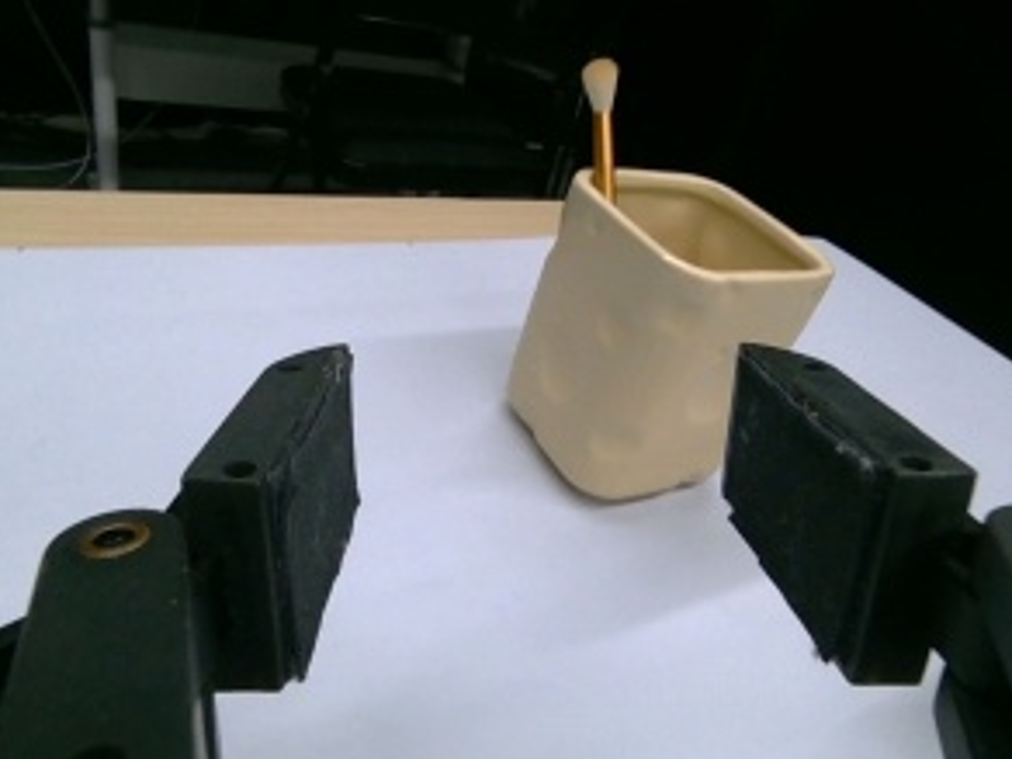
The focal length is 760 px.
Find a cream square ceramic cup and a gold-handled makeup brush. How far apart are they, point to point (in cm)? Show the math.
Cream square ceramic cup: pixel (681, 275), depth ~ 23.9 cm
Gold-handled makeup brush: pixel (601, 74), depth ~ 27.2 cm
Gap across the image ~ 8.1 cm
Depth gap = 27.2 - 23.9 = 3.3 cm
Straight-line distance = sqrt(gap across the image**2 + depth gap**2) = sqrt(8.1**2 + 3.3**2) = 8.7 cm
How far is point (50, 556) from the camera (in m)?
0.068
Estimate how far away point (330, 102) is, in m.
1.220
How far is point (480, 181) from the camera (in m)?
1.246
